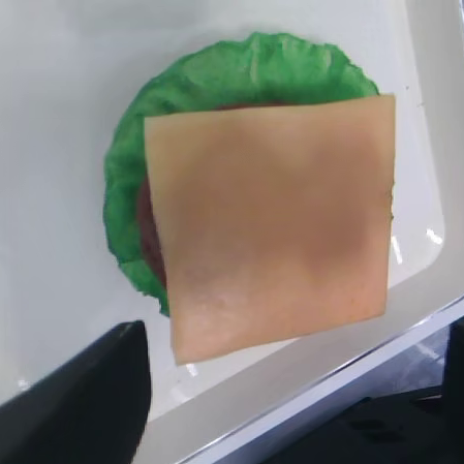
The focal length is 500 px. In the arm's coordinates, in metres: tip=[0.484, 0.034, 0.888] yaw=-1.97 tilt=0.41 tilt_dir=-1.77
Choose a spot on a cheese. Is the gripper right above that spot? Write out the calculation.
Cheese: at (271, 196)
Going straight down, the gripper lands at: (227, 261)
Offset right in the image ≈ 0.016 m
Offset up in the image ≈ 0.022 m
Image right, in the arm's axes = (cos(yaw), sin(yaw)) = (cos(-1.97), sin(-1.97)) = (-0.389, -0.921)
Image up, in the arm's axes = (-sin(yaw), cos(yaw)) = (0.921, -0.389)
Move = offset right × image right + offset up × image up = 0.016 × (-0.389, -0.921) + 0.022 × (0.921, -0.389) = (0.014, -0.023) m
Goal = tip + move = (0.484, 0.034) + (0.014, -0.023) = (0.498, 0.011) m
Distance to move = √(0.014² + (-0.023)²) = 0.027 m
Lined up (within 0.02 m)? 0.027 ≥ 0.02, so no
